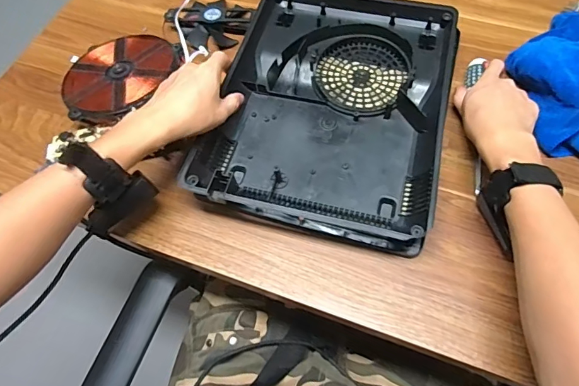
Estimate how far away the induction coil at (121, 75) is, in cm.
61.6
